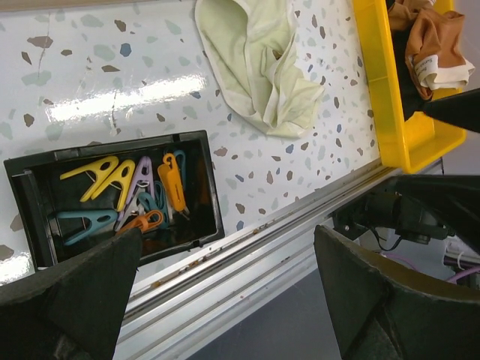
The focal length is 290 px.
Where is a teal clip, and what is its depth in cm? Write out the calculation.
Pixel: (160, 195)
Edge pixels: (158, 181), (164, 228)
Size in pixels = √((164 − 158)² + (228 − 181)²) = 47 px
True size ≈ 5.7 cm
Distance from the camera = focal length × true size / size in pixels = 290 × 5.7 / 47 = 35.2 cm
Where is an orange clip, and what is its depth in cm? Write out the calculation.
Pixel: (142, 221)
Edge pixels: (116, 234), (162, 215)
Size in pixels = √((162 − 116)² + (234 − 215)²) = 50 px
True size ≈ 5.4 cm
Distance from the camera = focal length × true size / size in pixels = 290 × 5.4 / 50 = 31.3 cm
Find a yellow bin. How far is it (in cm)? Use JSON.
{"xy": [414, 150], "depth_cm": 63.4}
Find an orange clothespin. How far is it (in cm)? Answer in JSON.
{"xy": [169, 172], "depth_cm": 32.1}
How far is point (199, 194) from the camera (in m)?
0.34
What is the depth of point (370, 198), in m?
0.55
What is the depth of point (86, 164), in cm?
30.5
